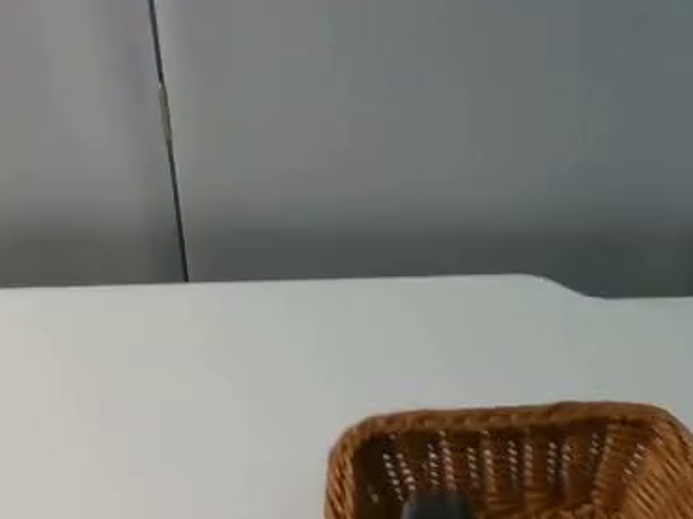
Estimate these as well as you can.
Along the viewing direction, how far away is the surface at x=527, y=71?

74.2 centimeters

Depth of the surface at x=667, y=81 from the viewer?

75.0 centimeters

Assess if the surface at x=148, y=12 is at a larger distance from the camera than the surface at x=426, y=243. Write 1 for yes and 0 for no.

0

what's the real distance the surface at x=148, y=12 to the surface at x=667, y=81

33.8 centimeters

